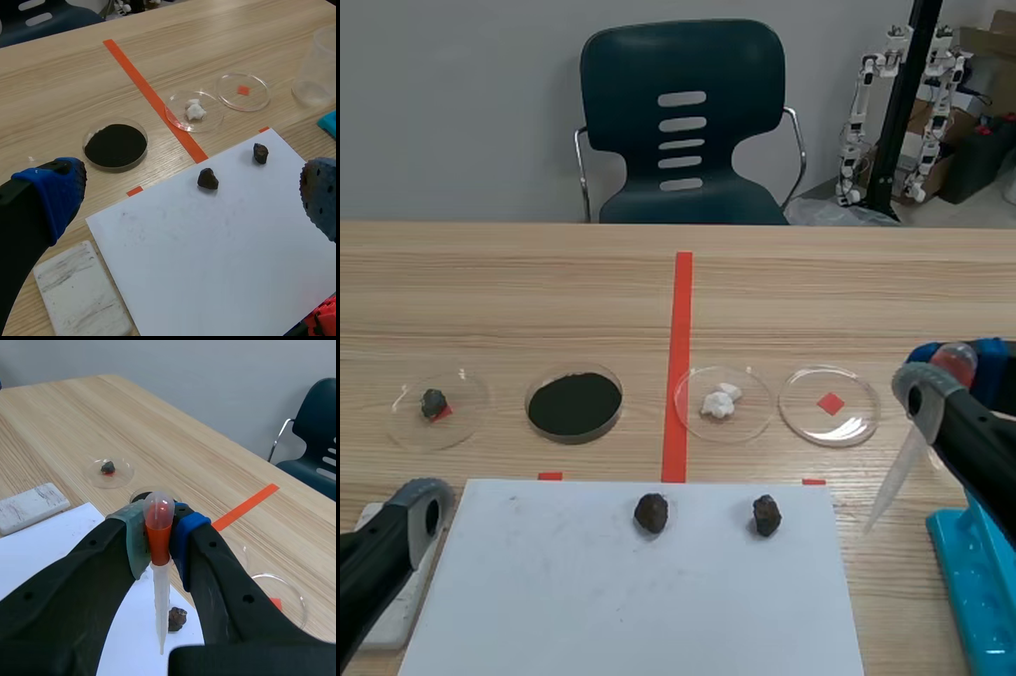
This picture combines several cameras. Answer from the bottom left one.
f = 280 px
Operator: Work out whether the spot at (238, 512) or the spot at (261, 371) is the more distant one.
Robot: The spot at (261, 371)
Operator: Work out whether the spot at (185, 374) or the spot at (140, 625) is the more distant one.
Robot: The spot at (185, 374)
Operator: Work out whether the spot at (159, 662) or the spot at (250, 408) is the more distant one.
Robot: The spot at (250, 408)
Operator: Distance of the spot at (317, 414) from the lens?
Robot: 99.5 centimeters
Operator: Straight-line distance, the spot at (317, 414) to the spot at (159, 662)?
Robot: 104.8 centimeters
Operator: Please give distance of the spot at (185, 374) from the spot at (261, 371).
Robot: 30.3 centimeters
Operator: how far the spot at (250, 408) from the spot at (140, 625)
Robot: 107.8 centimeters
